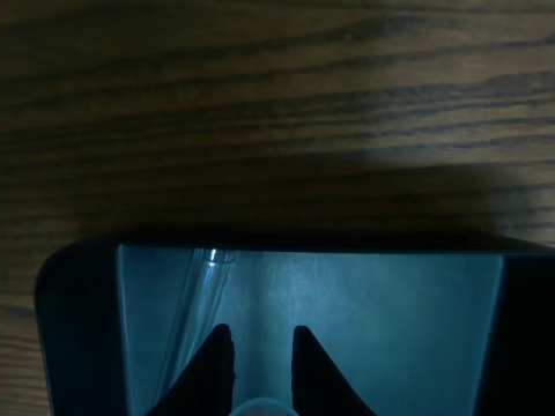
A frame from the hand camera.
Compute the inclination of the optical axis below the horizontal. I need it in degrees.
77

